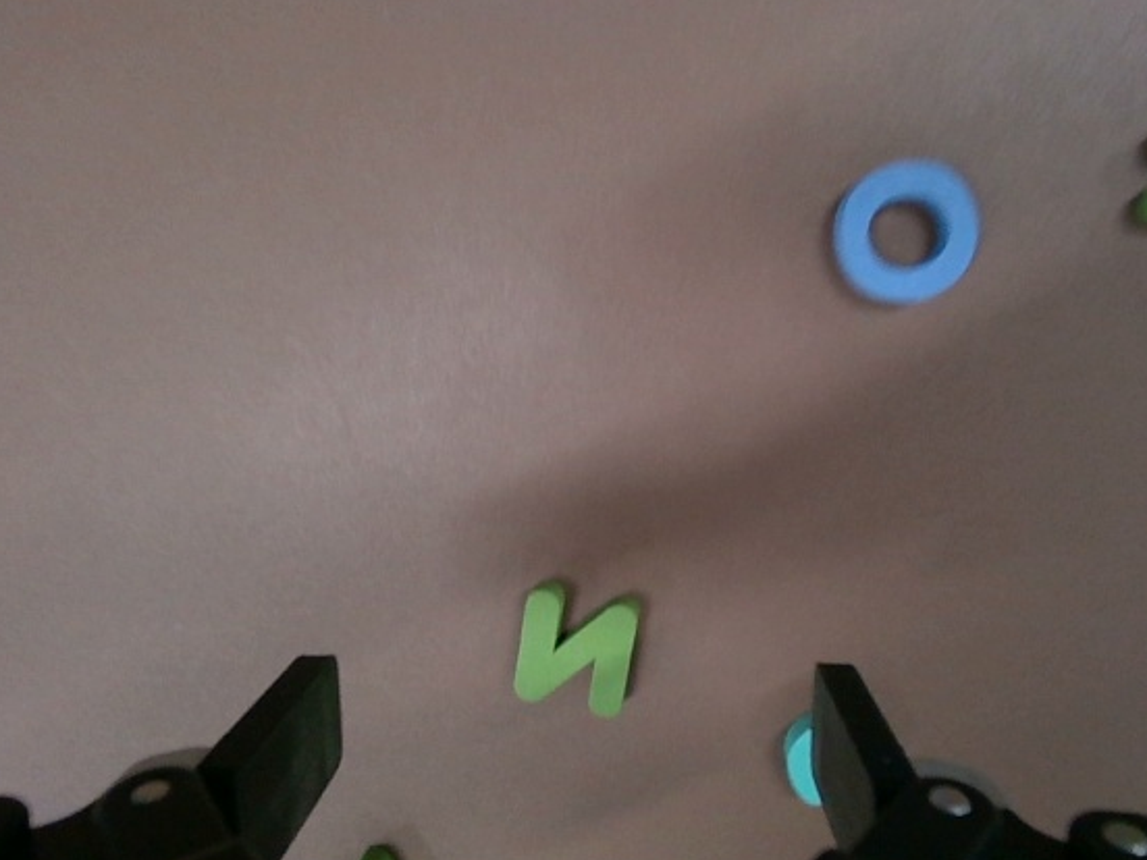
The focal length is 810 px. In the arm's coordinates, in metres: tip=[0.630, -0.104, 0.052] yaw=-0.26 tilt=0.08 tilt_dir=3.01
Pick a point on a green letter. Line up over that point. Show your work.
Green letter: at (605, 642)
Where the gripper would land: (603, 616)
Error right in the image ≈ 0.001 m
Error up in the image ≈ -0.007 m
Image right, in the arm's axes = (cos(yaw), sin(yaw)) = (cos(-0.26), sin(-0.26)) = (0.966, -0.257)
Image up, in the arm's axes = (-sin(yaw), cos(yaw)) = (0.257, 0.966)
Move = error right · image right + error up · image up = 0.001 · (0.966, -0.257) + (-0.007) · (0.257, 0.966) = (-0.001, -0.007) m
New position = tip + move = (0.630, -0.104) + (-0.001, -0.007) = (0.629, -0.111) m
Distance to move = √((-0.001)² + (-0.007)²) = 0.007 m
Lined up before moving (within 0.02 m)? 0.007 < 0.02, so yes
